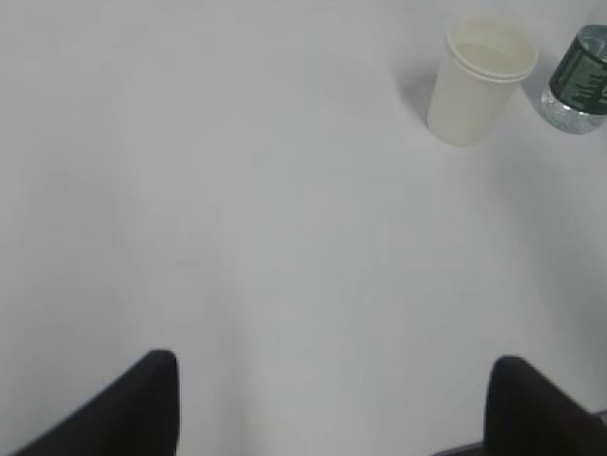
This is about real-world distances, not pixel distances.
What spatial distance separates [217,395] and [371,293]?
4.68 inches

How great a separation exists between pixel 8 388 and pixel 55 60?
10.87 inches

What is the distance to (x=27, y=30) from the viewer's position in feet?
1.650

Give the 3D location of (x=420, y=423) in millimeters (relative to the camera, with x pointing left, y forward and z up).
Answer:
(-68, 339, -113)

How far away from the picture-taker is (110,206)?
406mm

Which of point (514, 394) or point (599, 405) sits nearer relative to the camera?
point (514, 394)

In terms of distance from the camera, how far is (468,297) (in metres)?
0.394

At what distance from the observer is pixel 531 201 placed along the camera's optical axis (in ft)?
1.480

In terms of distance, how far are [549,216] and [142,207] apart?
0.991 feet

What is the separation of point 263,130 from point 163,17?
6.38 inches

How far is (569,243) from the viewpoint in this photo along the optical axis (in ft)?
1.414

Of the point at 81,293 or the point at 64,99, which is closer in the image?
the point at 81,293

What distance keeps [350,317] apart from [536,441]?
11.22 inches

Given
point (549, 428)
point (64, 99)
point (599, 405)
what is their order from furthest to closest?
point (64, 99) > point (599, 405) > point (549, 428)

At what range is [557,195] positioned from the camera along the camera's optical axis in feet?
1.503

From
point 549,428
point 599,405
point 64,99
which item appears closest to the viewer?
point 549,428

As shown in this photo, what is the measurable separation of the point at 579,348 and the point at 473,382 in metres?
0.081

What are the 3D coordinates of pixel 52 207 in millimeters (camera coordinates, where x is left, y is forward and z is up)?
(166, 400, 14)

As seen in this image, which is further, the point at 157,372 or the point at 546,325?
the point at 546,325

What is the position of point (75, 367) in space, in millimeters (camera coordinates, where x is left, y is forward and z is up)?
(128, 338, -78)

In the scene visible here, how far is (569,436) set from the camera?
83mm

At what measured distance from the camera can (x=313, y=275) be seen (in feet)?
1.283

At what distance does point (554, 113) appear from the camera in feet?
1.643
